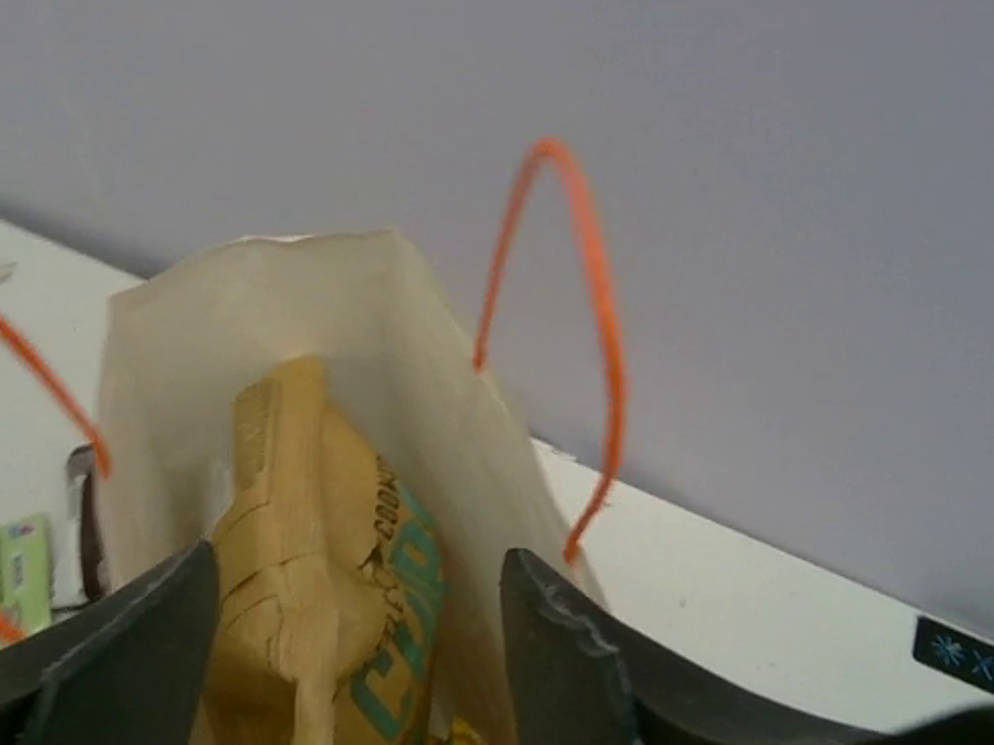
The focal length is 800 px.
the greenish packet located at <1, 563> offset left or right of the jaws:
Left by 24.2 centimeters
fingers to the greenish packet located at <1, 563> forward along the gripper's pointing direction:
19.1 centimeters
